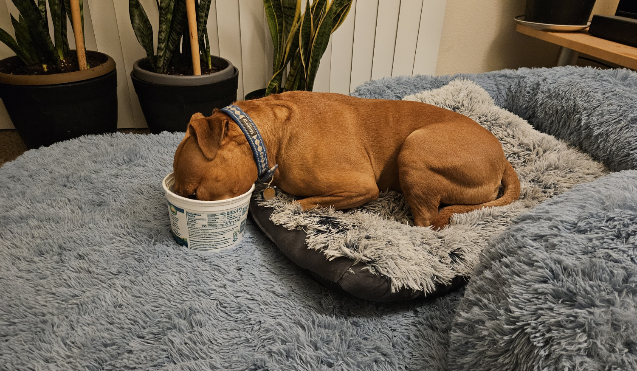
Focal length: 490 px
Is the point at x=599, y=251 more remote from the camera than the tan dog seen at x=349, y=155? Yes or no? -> No
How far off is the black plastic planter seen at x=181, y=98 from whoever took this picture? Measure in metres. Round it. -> 1.03 m
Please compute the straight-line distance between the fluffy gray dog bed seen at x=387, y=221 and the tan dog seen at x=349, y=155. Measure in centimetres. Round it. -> 12 cm
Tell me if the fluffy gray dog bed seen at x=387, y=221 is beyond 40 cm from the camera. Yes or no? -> Yes
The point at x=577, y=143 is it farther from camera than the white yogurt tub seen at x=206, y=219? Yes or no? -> Yes
